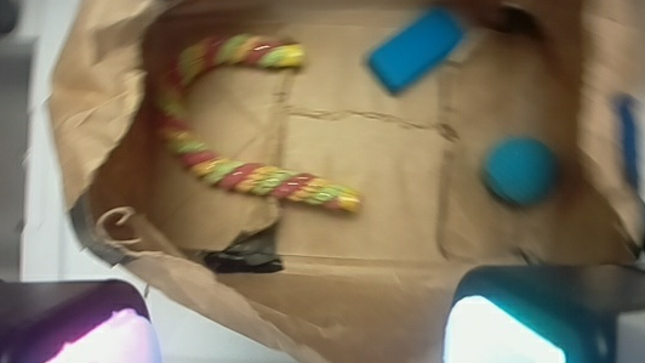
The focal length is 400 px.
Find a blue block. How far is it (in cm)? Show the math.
Location: (416, 49)
Edge pixels: (377, 79), (458, 18)
Span in the image = sqrt((458 - 377)^2 + (79 - 18)^2) = 101 px
Physical span: about 6.5 cm
Depth = focal length * physical span / span in the image = 400 * 6.5 / 101 = 25.7 cm
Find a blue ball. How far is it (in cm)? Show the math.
Location: (521, 171)
Edge pixels: (483, 172), (558, 172)
Span in the image = 558 - 483 = 75 px
Physical span: about 4.1 cm
Depth = focal length * physical span / span in the image = 400 * 4.1 / 75 = 21.9 cm
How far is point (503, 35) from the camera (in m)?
0.25
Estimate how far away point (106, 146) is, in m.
0.14
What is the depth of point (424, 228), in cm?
24.4
